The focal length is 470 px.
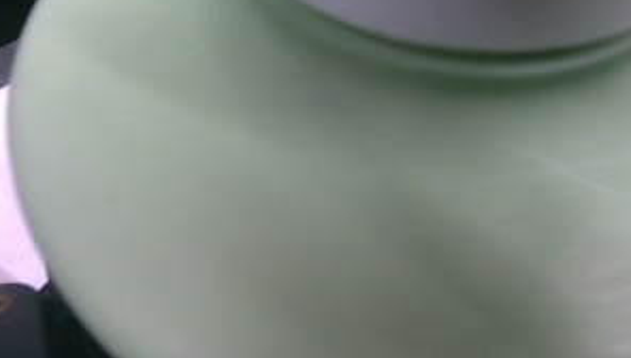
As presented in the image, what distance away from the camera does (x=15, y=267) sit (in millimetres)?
320

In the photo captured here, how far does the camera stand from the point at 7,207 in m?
0.346

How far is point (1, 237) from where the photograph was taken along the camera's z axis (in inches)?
13.07

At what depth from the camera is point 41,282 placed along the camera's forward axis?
1.034ft
